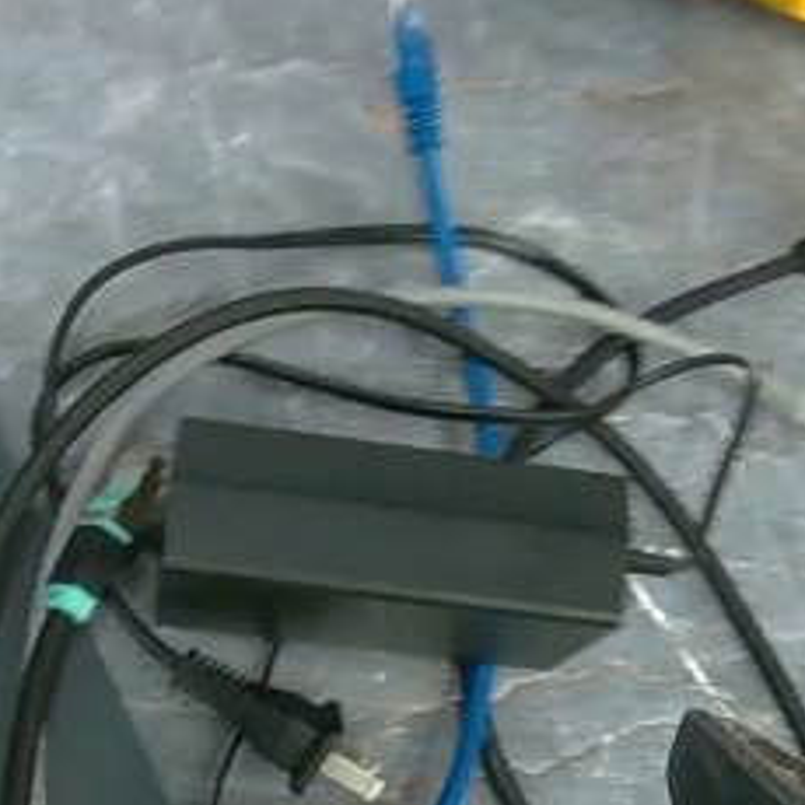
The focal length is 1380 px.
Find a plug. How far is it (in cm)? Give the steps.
Location: (292, 729)
Edge pixels: (225, 665), (369, 799)
Span in pixels = sqrt((369 - 225)**2 + (799 - 665)**2) = 197 px
Actual span ~ 4.8 cm
Distance from the camera = focal length * actual span / span in pixels = 1380 * 4.8 / 197 = 33.6 cm
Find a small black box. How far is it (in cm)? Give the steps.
Location: (299, 537)
Edge pixels: (164, 521), (623, 573)
Span in pixels = sqrt((623 - 164)**2 + (573 - 521)**2) = 462 px
Actual span ~ 10.4 cm
Distance from the camera = focal length * actual span / span in pixels = 1380 * 10.4 / 462 = 31.1 cm
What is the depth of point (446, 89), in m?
0.416
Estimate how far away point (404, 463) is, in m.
0.309
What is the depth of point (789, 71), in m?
0.454
